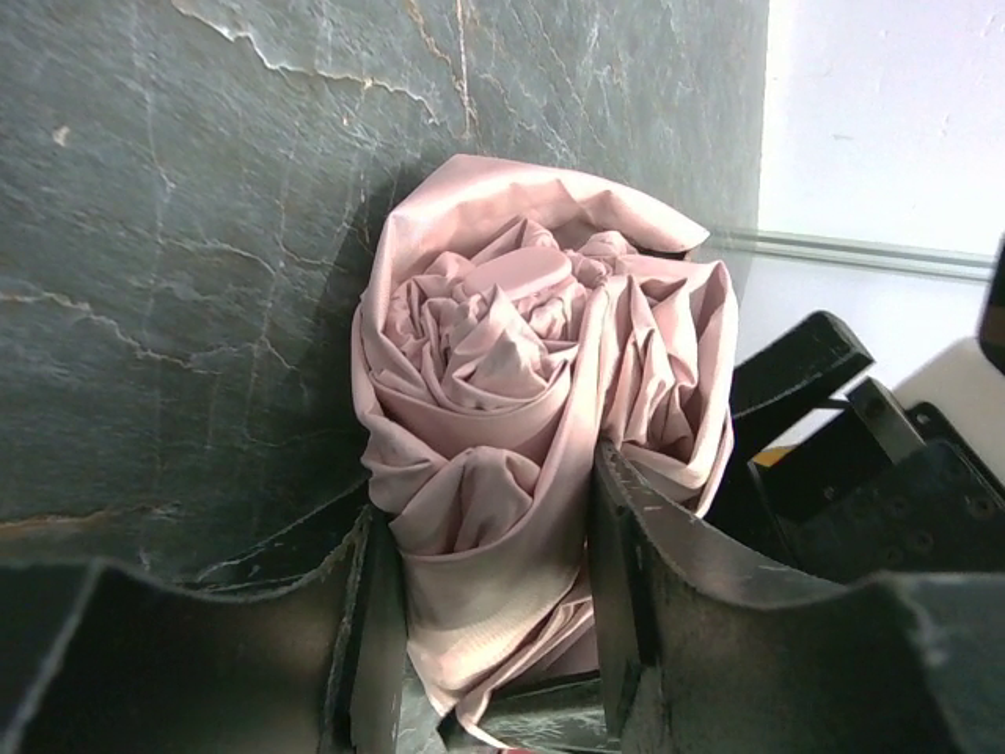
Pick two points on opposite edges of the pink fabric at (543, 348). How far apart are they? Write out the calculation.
Actual size ≈ 11.5 cm
Edge pixels: (529, 679), (551, 169)
Size in the image = √((551 − 529)² + (679 − 169)²) = 510 px
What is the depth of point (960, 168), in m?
0.68
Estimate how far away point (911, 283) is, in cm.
82.7
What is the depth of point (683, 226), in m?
0.15
